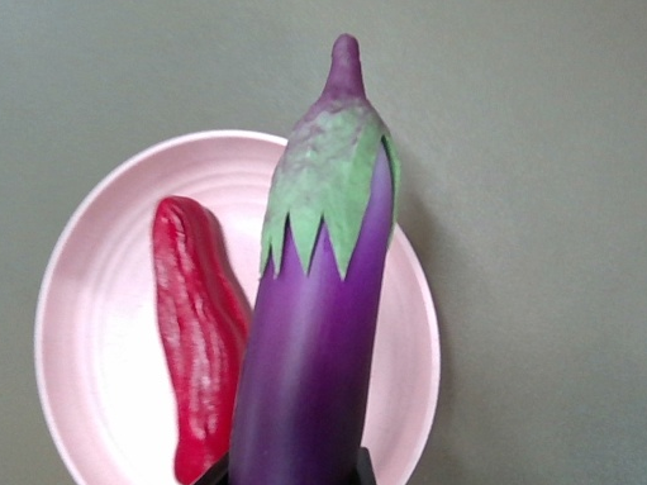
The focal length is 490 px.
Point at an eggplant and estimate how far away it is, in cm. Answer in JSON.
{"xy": [299, 417], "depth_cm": 12.2}
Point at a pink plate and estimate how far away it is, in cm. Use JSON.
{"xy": [101, 375], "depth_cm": 25.7}
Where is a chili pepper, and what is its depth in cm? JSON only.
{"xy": [203, 309], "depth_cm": 21.3}
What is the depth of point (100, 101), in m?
0.268
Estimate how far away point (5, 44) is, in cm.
28.5
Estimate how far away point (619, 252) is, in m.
0.199
